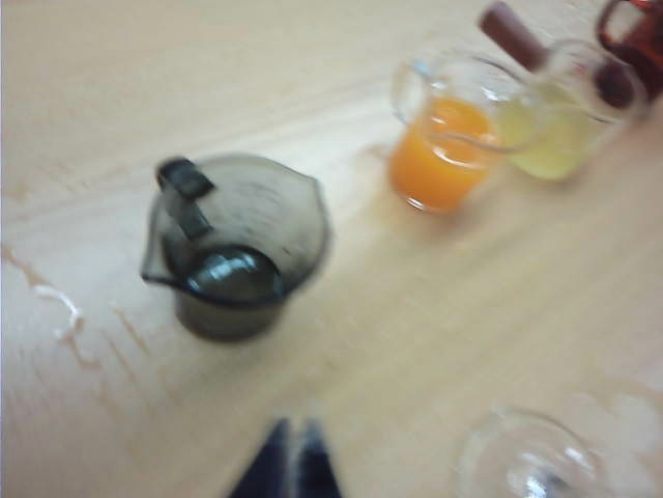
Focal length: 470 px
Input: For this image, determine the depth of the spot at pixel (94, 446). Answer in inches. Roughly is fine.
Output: That's 7 in.
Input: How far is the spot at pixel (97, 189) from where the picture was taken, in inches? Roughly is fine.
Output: Its depth is about 8 in.
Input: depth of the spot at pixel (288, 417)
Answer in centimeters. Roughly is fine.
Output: Roughly 20 cm.
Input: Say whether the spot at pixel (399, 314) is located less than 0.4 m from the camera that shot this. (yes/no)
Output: yes
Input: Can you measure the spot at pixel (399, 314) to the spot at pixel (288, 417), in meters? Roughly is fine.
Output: Straight line: 0.07 m.
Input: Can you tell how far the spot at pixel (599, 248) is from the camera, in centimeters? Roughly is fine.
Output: Estimated at 28 cm.
